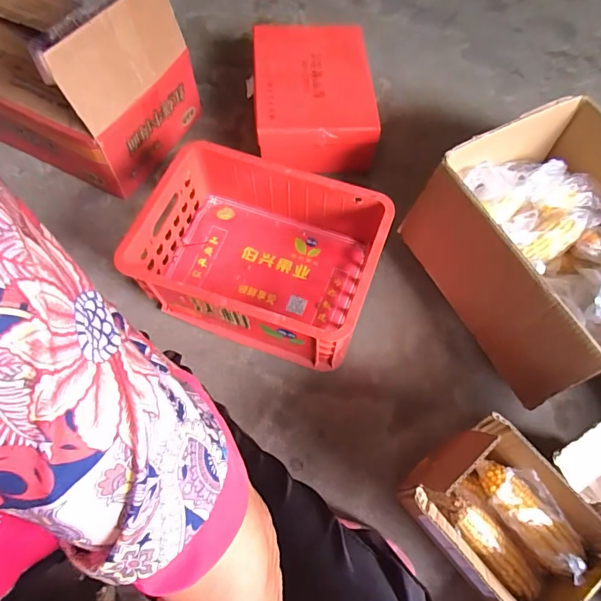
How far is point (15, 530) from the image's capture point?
0.727 feet

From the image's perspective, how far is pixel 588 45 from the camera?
3.695 ft

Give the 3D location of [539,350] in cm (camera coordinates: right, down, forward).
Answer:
(33.9, 7.1, 61.2)

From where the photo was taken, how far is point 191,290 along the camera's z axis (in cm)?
64.3

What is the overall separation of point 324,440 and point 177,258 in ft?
1.32

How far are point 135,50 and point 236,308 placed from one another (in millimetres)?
477

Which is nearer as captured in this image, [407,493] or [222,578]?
[222,578]

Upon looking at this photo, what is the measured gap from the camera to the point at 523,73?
1.05m

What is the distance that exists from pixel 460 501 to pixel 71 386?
499mm

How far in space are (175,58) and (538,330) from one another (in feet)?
2.56

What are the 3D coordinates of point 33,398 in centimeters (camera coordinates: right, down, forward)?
(-8.3, 3.1, 14.2)

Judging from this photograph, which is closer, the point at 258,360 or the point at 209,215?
the point at 258,360

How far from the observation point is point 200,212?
2.774 ft

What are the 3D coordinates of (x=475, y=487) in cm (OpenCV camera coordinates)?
(23.2, 24.8, 56.0)

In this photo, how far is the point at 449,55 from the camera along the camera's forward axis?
1.10 metres

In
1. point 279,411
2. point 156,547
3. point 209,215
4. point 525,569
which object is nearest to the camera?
point 156,547

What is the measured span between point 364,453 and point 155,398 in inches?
21.89

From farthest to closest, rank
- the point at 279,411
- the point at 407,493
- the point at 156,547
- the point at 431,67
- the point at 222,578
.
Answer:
the point at 431,67
the point at 279,411
the point at 407,493
the point at 222,578
the point at 156,547

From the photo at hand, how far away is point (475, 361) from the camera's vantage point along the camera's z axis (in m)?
0.75

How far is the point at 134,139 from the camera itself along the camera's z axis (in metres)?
0.85

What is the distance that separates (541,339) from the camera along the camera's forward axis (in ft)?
1.99

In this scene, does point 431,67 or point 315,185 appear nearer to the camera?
point 315,185

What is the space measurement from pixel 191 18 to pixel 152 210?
728 mm
